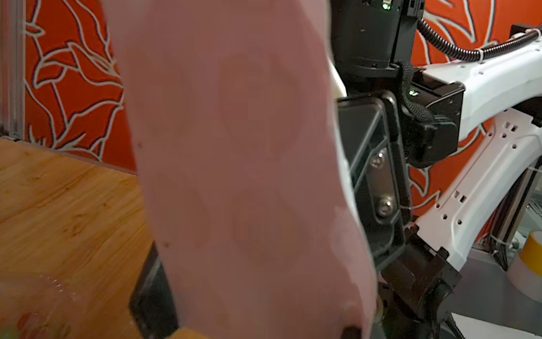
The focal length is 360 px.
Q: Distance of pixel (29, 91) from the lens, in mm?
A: about 835mm
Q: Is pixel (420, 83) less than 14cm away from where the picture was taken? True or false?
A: false
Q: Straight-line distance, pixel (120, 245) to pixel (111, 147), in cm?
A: about 32.6cm
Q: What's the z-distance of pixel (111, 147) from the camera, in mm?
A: about 847mm
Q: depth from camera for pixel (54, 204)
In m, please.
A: about 0.636m
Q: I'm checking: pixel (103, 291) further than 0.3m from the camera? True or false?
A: true
